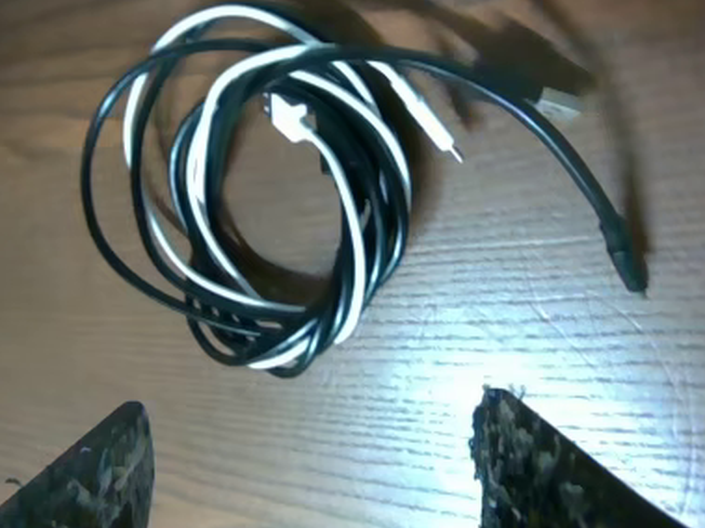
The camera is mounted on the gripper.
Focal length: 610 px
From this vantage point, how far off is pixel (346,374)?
23.8 cm.
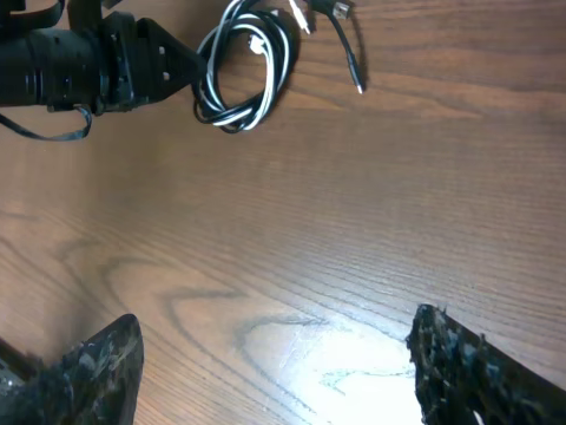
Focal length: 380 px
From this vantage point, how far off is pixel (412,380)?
29.0 cm.
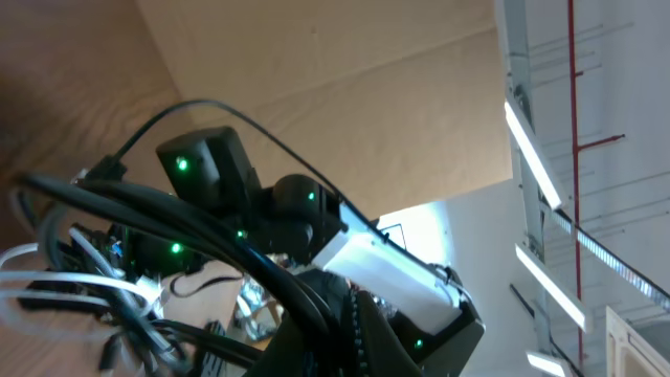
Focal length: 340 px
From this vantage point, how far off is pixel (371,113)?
87.3 cm.
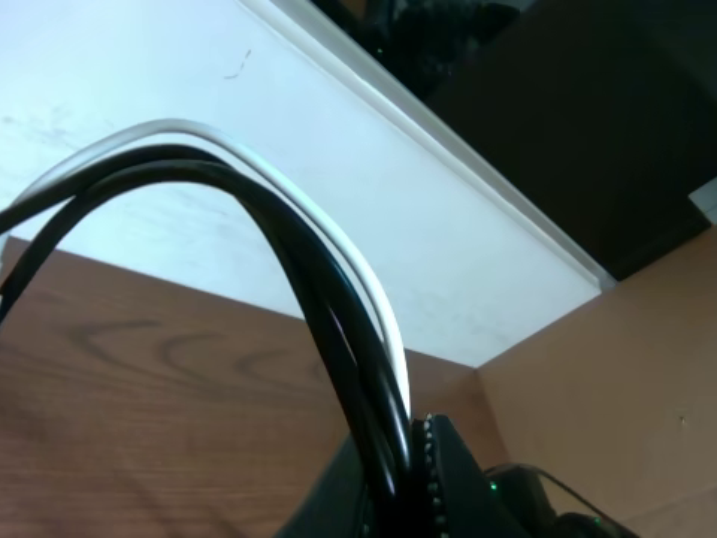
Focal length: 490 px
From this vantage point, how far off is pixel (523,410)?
106.5 cm.
